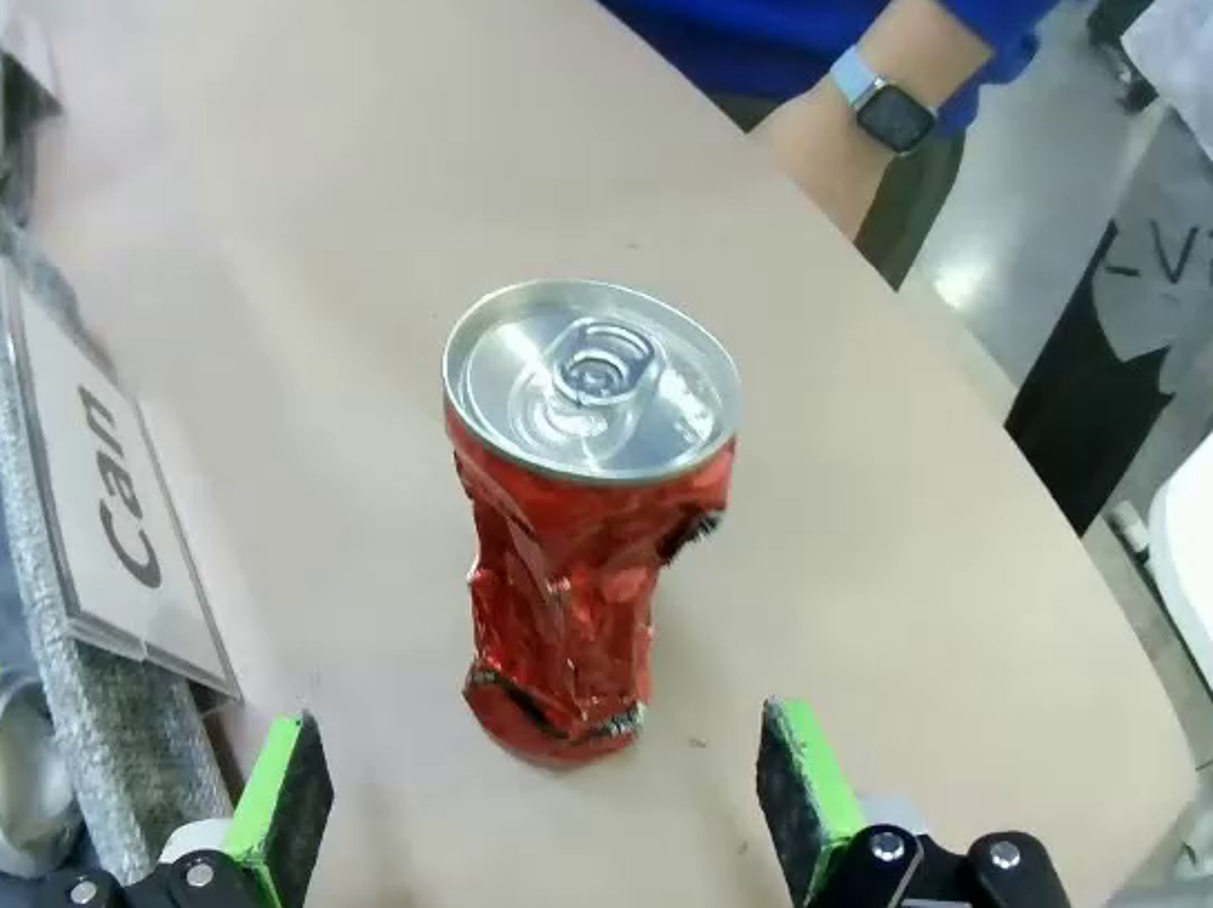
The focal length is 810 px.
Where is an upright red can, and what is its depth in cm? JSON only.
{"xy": [586, 521], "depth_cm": 12.4}
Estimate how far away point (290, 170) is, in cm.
31.8
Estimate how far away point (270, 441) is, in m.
0.257
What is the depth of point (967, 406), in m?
0.277
